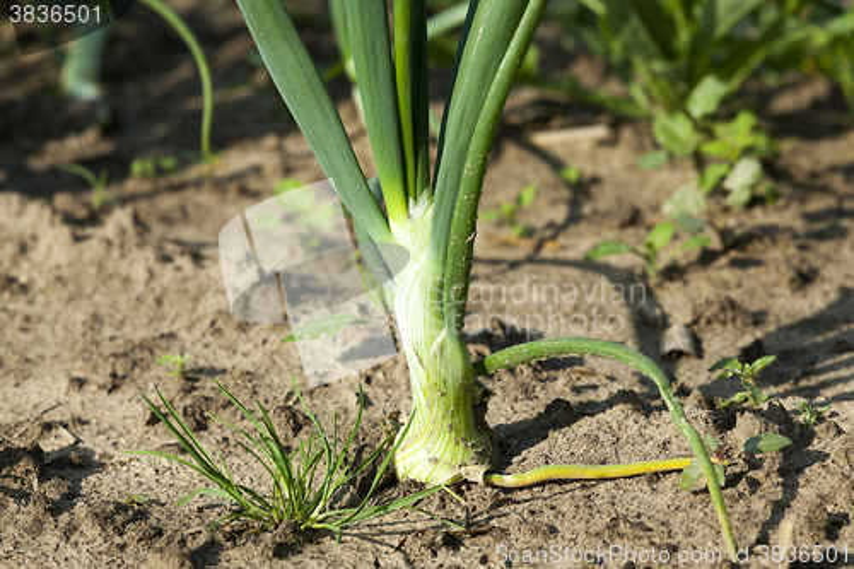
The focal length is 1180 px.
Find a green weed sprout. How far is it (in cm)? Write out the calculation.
Position in the image: (287, 472)
Endpoints: (123, 451), (458, 527)
Apparent size = √((458 - 123)² + (527 - 451)²) = 344 px
Actual size ≈ 12.0 cm
Depth = focal length · actual size / apparent size = 1180 · 12.0 / 344 = 41.2 cm
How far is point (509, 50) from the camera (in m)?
0.36
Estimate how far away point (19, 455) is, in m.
0.44
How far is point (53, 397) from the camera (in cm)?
50.5
